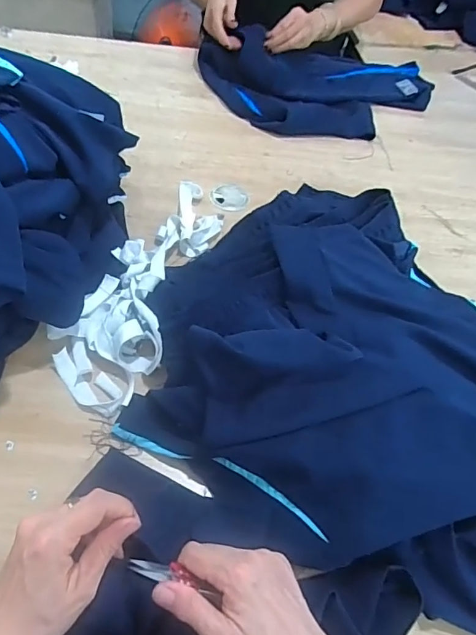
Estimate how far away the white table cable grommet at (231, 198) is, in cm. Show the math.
Edge pixels: (210, 198), (248, 198)
True span ≈ 6.6 cm
Apparent span = 248 − 210 = 38 px
Focal length ≈ 470 px
Distance = focal length × true span / apparent span = 470 × 6.6 / 38 = 81.6 cm
